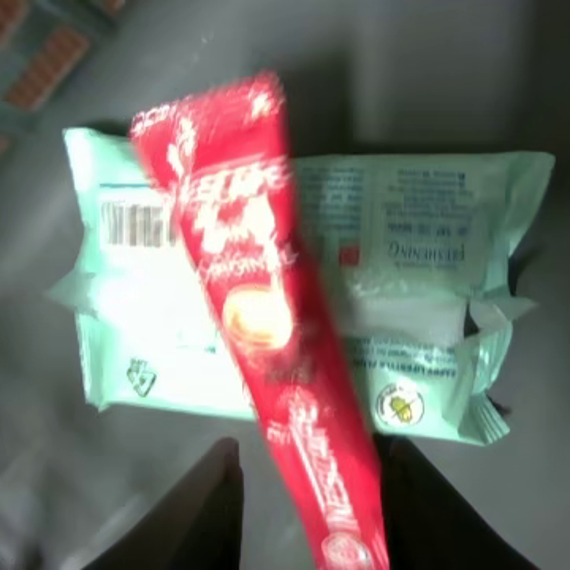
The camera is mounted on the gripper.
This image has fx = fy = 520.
**Question:** what correction lines the end effector up with the packet near (209, 140)? horizontal and vertical
Give it in centimeters.
**Answer:** Shift it 2.0 cm to the left and 5.1 cm up.

**Question:** With depth held fixed, what translation aligns the gripper with the pale green pack near (417, 220)? Give it in centimeters.
**Answer:** Jog 3.0 cm to the right and 2.8 cm up.

**Question:** From the fingertips, how far forward (along the gripper axis) is the pale green pack near (417, 220)? Give it in centimeters.
**Answer:** I'd say 6.0 cm.

**Question:** how far is the packet near (209, 140) in front of gripper along the direction its pointing
Give it in centimeters.
**Answer:** 4.4 cm forward.

